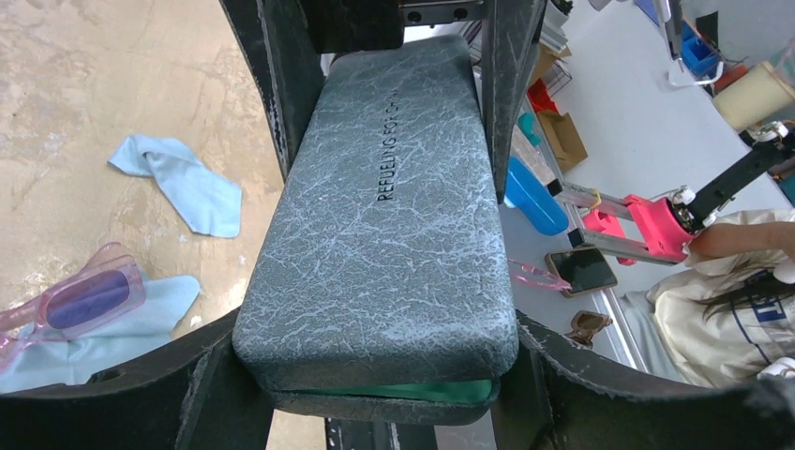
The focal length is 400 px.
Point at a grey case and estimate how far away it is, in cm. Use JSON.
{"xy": [376, 308], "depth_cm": 8.9}
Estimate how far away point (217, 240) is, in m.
0.376
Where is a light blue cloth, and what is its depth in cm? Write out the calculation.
Location: (205, 197)
Edges: (128, 137), (239, 228)
Size in pixels = √((239 − 128)² + (228 − 137)²) = 144 px
Real size ≈ 12.7 cm
Distance from the camera = focal length × real size / size in pixels = 400 × 12.7 / 144 = 35.3 cm
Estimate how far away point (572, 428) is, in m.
0.068
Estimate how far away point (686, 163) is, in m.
2.099
